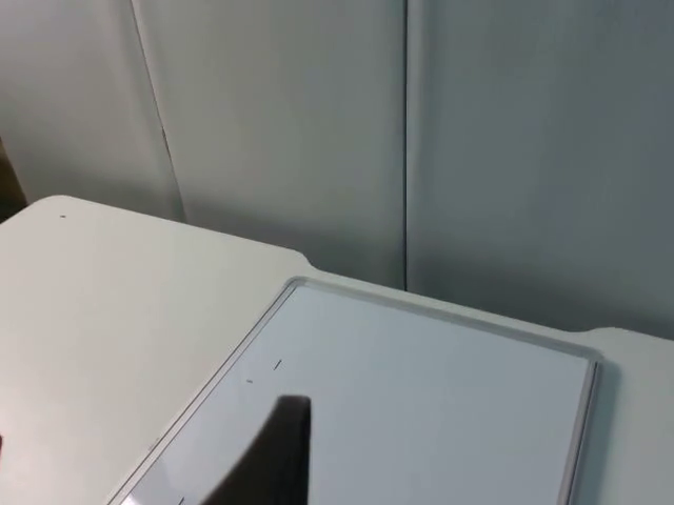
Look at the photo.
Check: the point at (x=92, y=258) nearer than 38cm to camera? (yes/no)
no
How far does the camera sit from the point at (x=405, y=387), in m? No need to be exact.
In this image, the depth of the point at (x=405, y=387) is roughly 0.69m.
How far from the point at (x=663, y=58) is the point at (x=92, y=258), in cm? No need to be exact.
The Euclidean distance from the point at (x=92, y=258) to the point at (x=663, y=58) measures 76cm.
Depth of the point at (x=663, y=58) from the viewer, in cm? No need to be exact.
Seen from the camera, the point at (x=663, y=58) lies at a depth of 59cm.
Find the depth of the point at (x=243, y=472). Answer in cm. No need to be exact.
Measured from the camera, the point at (x=243, y=472) is 9cm away.
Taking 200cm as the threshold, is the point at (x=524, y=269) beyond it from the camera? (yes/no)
no
